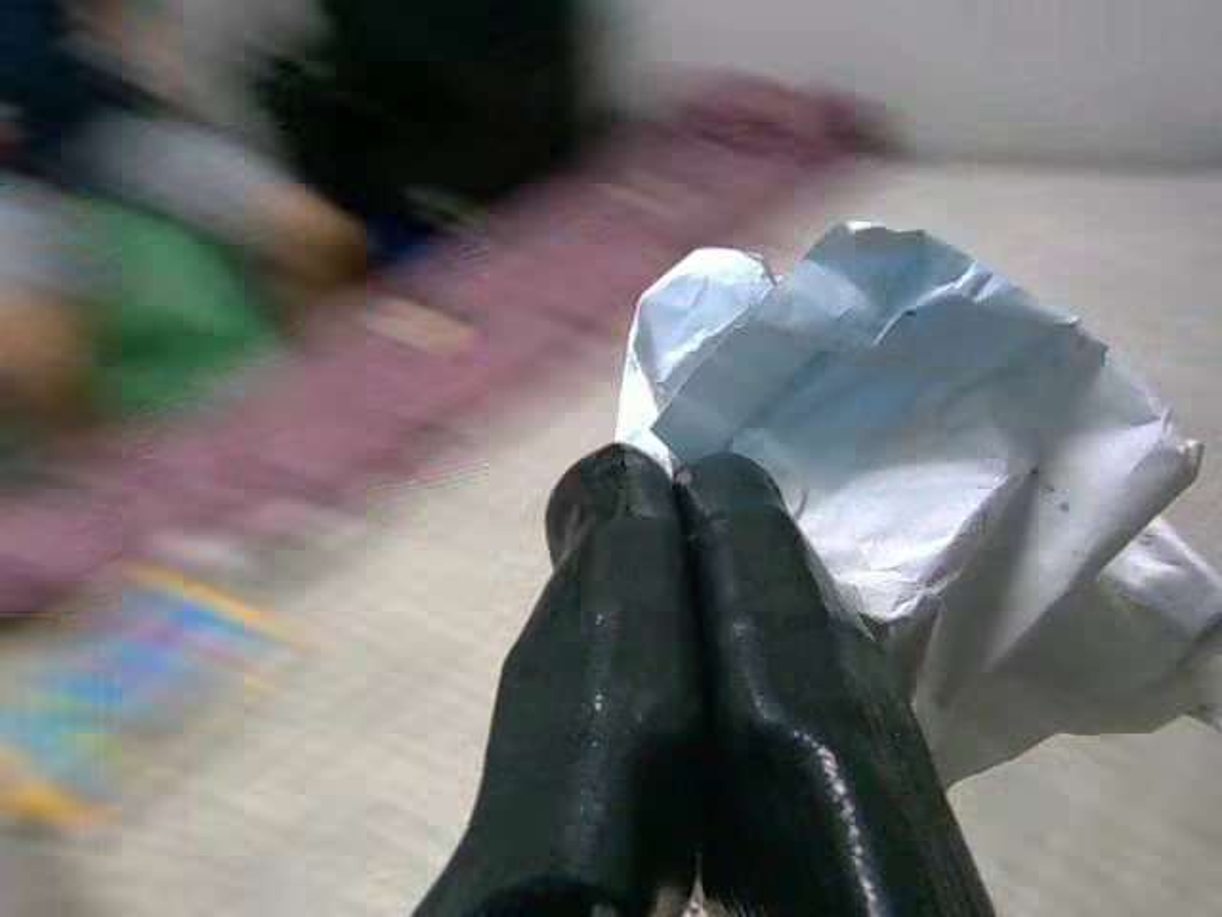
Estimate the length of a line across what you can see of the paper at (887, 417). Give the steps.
True size ≈ 9.0 cm
Edges: (728, 251), (1173, 716)
Size in the image = √((1173 − 728)² + (716 − 251)²) = 644 px
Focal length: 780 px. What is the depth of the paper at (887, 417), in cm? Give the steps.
Distance from the camera = focal length × true size ÷ size in the image = 780 × 9.0 ÷ 644 = 10.9 cm
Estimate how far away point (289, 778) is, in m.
0.488
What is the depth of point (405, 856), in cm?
42.8
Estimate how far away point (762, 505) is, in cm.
8.6
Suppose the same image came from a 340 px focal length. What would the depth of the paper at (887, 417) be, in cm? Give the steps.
Distance from the camera = focal length × true size ÷ size in the image = 340 × 9.0 ÷ 644 = 4.8 cm
